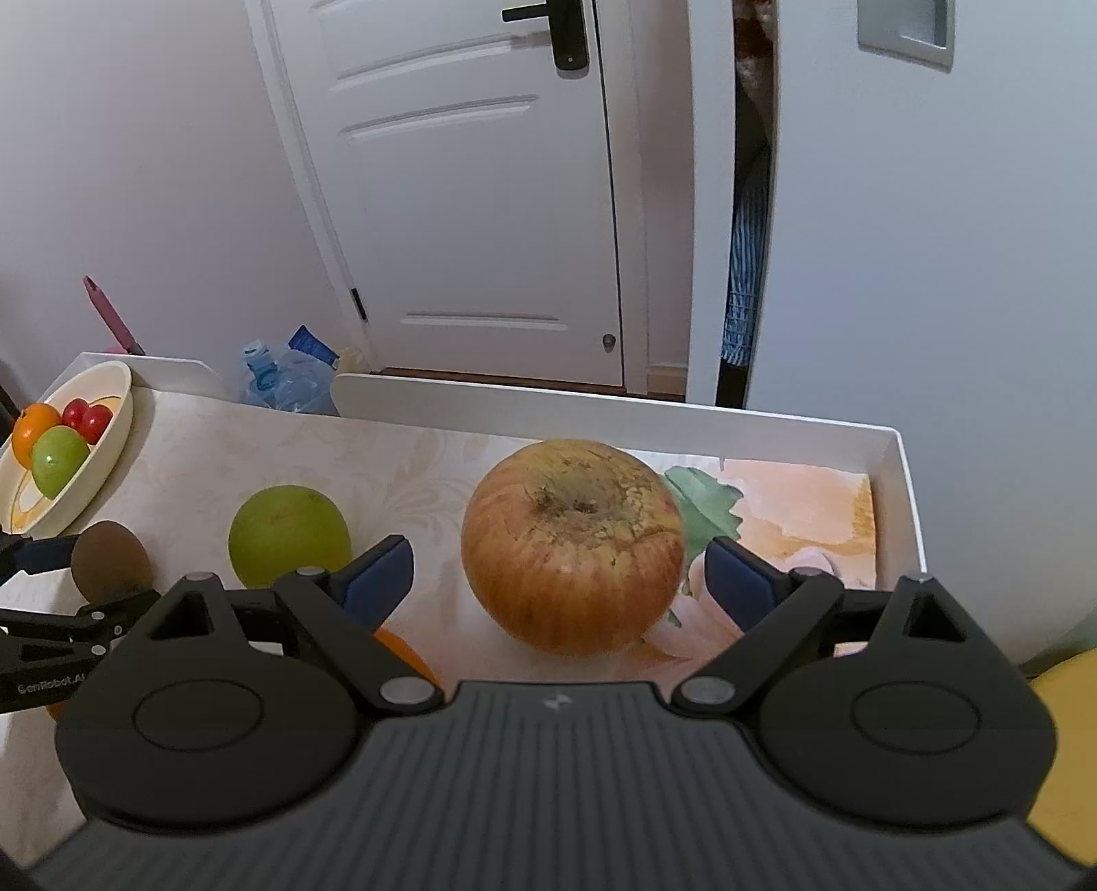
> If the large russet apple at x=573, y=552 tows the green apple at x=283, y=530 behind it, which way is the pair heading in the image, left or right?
Right
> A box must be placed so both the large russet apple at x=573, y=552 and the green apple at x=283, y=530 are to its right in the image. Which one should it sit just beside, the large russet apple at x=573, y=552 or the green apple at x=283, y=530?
The green apple
